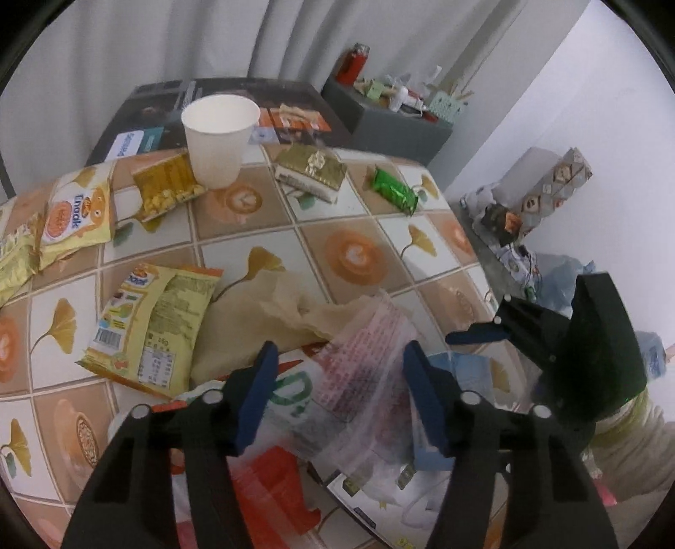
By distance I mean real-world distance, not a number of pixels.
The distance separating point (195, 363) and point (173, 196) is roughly 15.7 centimetres.
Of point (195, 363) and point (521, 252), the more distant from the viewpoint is point (521, 252).
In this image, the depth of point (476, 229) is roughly 128.4 centimetres.
